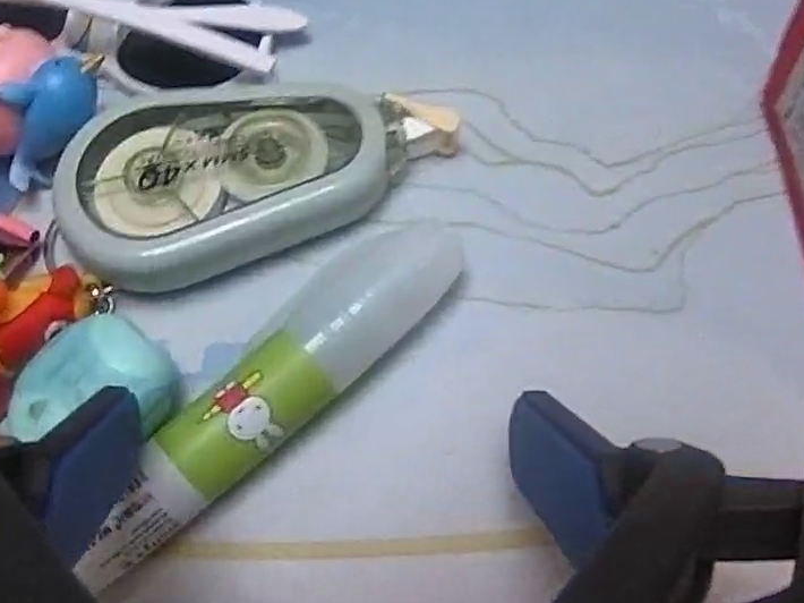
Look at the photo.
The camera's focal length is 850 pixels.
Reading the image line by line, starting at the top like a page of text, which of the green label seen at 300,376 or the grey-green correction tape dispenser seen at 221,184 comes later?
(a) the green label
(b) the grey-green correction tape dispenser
(a) the green label

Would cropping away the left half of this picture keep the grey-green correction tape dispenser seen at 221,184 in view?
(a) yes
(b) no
(b) no

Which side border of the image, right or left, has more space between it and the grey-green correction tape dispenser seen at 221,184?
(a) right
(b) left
(a) right

